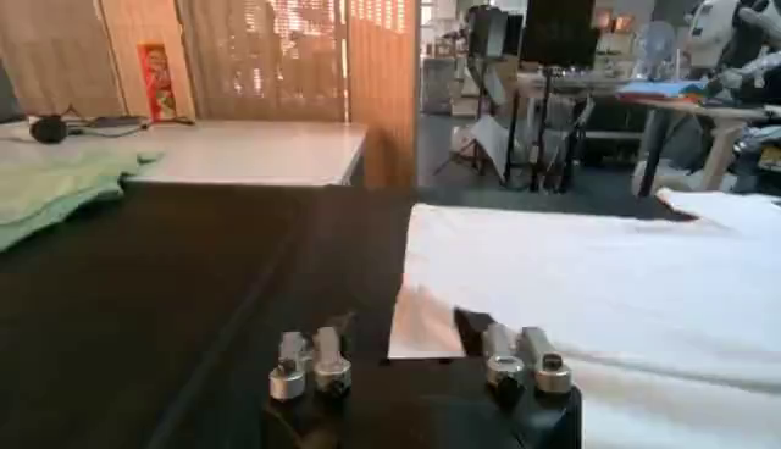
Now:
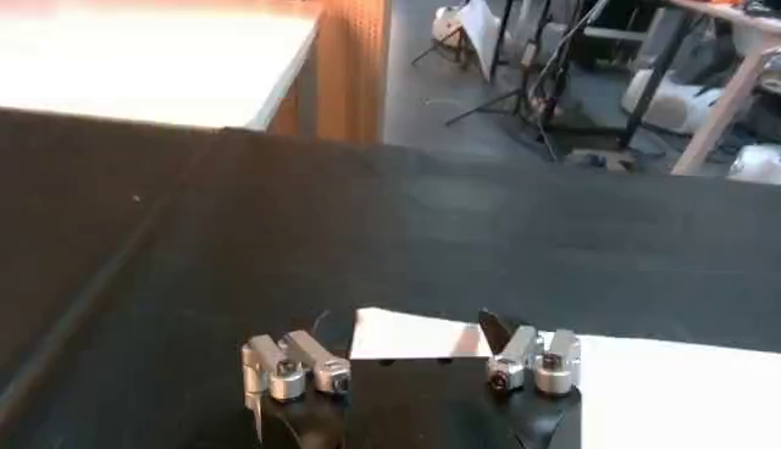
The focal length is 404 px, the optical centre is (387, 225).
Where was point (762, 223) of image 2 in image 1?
[665, 214]
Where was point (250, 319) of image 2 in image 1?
[363, 254]
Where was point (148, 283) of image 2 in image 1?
[307, 244]
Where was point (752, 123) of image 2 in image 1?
hidden
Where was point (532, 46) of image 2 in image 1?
[536, 147]
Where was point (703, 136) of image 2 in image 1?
hidden
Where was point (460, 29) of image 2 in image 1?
[475, 141]
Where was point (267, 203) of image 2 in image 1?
[359, 215]
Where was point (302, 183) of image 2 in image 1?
[377, 207]
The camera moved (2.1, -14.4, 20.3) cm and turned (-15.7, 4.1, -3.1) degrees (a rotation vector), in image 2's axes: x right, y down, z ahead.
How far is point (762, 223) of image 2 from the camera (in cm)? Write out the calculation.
In image 1: (665, 214)
Lens distortion: small
Corrected for the turn = (665, 214) rotated by (15.7, -4.1, 3.1) degrees = (637, 117)
Disparity in x = 637 − 762 = -125 px
Pixels from centre = 637 − 387 = 250 px
Depth = (focal length × move right − pixels from centre × move ahead) / disparity = (404 × 2.1 − 250 × 20.3) / (-125) = (848.4 − 5075) / (-125) = -4226.6 / (-125) = 33.8 cm
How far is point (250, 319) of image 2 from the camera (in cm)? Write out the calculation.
In image 1: (363, 254)
Lens distortion: small
Corrected for the turn = (363, 254) rotated by (15.7, -4.1, 3.1) degrees = (334, 140)
Disparity in y = 140 − 319 = -179 px
Pixels from centre = 140 − 225 = -85 px
Depth = (focal length × move down − pixels from centre × move ahead) / disparity = (404 × (-14.4) − (-85) × 20.3) / (-179) = (-5817.6 − (-1725.5)) / (-179) = -4092.1 / (-179) = 22.9 cm
